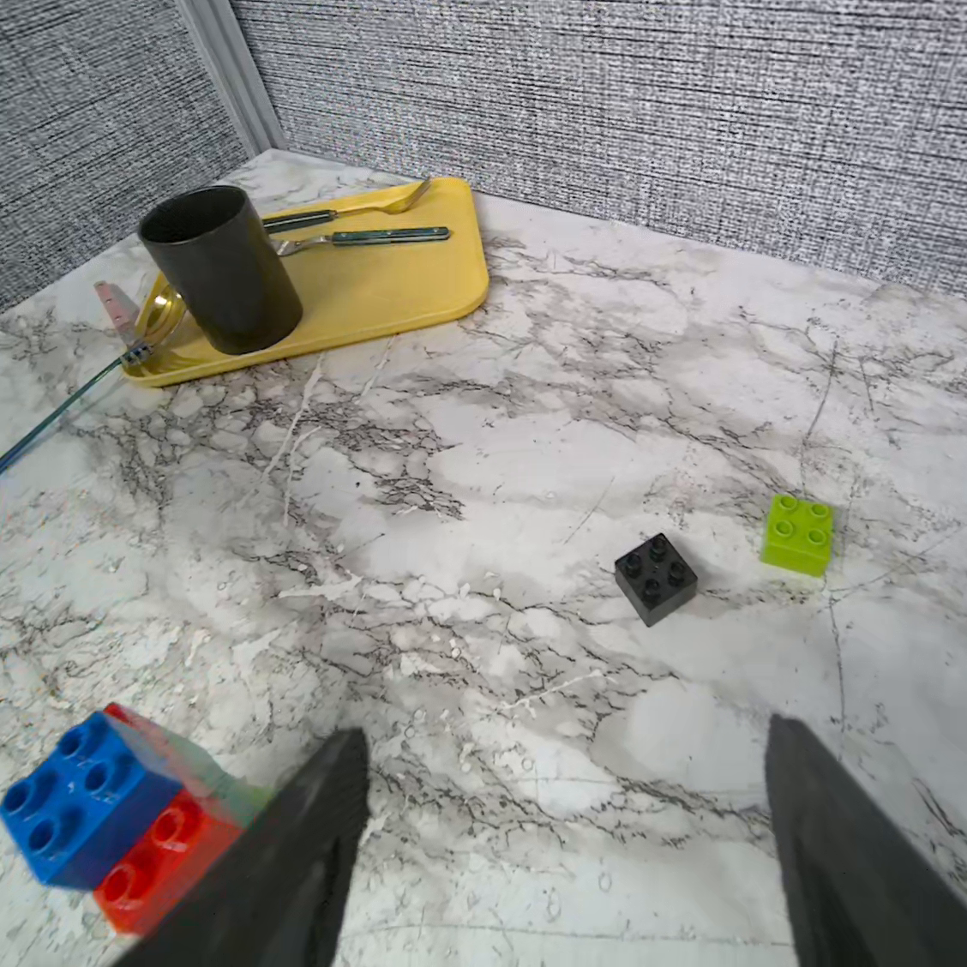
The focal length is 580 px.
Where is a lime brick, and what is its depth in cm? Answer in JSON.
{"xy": [797, 522], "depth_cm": 31.0}
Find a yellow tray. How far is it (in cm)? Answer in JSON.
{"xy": [369, 290], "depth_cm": 52.0}
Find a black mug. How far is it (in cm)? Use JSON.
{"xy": [225, 297], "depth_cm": 44.2}
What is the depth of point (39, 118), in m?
0.60
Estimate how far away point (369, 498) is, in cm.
37.7
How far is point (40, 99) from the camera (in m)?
0.60
